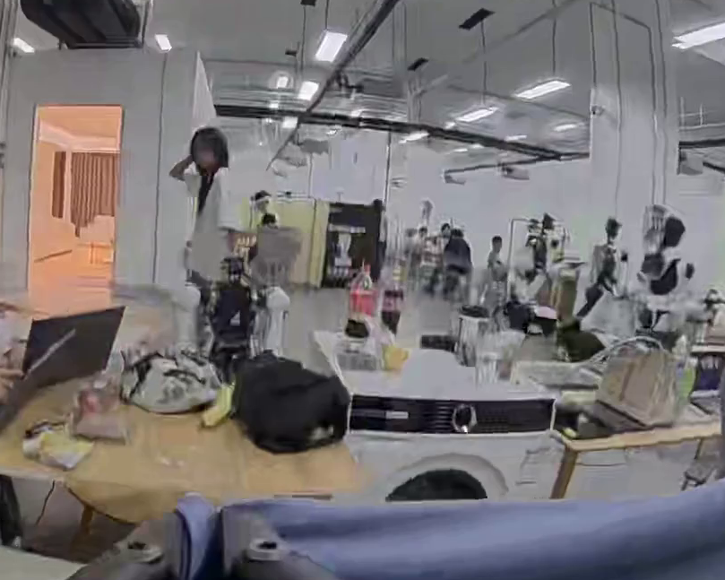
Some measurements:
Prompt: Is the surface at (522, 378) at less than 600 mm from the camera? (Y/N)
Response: N.

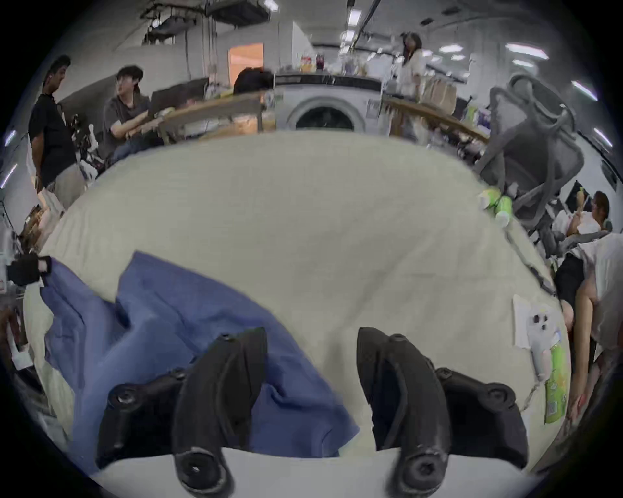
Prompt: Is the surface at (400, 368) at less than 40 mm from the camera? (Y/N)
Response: N.

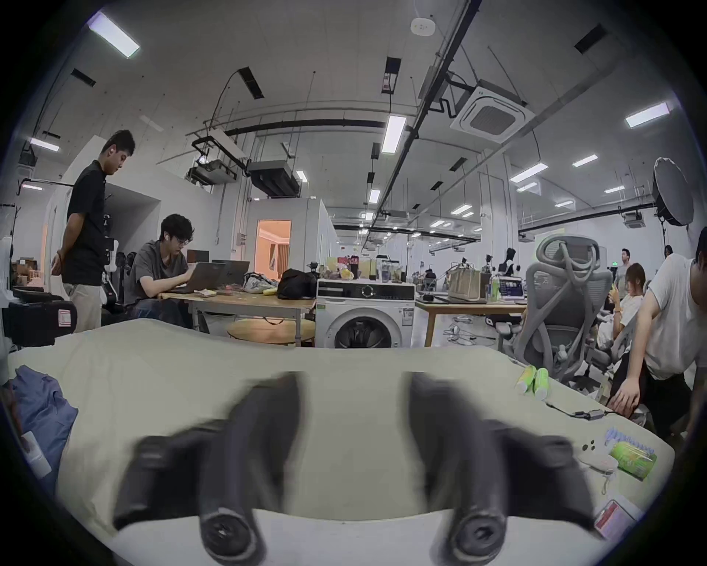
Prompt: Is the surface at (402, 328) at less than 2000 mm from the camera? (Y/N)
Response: Y.

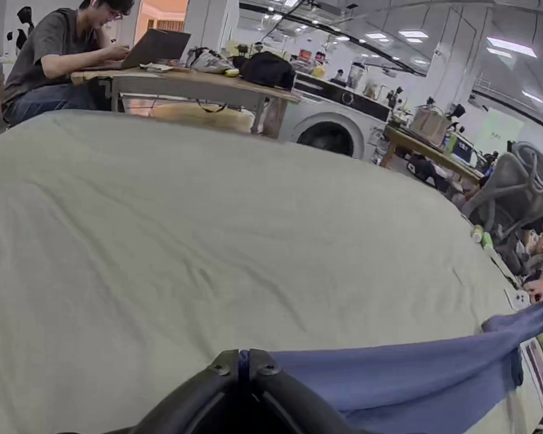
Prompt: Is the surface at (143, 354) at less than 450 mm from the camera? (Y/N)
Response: Y.

